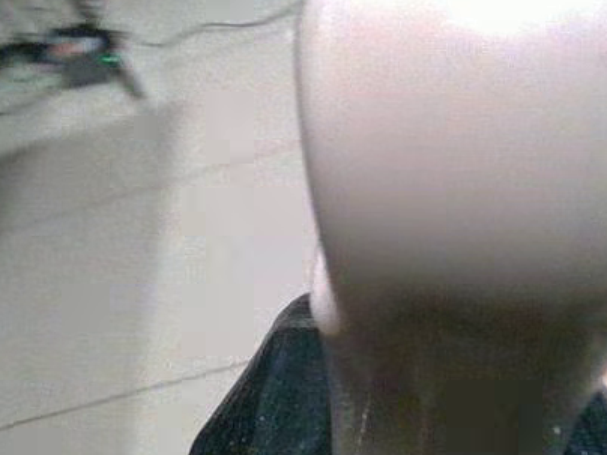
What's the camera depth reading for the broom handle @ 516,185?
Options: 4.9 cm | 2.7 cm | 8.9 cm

4.9 cm

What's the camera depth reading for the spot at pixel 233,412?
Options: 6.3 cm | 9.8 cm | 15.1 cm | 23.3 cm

6.3 cm

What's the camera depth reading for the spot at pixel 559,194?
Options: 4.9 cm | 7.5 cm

4.9 cm

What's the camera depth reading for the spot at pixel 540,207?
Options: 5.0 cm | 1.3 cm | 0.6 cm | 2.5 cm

5.0 cm

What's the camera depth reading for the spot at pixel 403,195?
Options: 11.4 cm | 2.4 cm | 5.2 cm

5.2 cm

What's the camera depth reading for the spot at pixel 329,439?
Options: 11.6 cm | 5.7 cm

5.7 cm

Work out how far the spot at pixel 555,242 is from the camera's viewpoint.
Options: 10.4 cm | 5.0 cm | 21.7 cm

5.0 cm

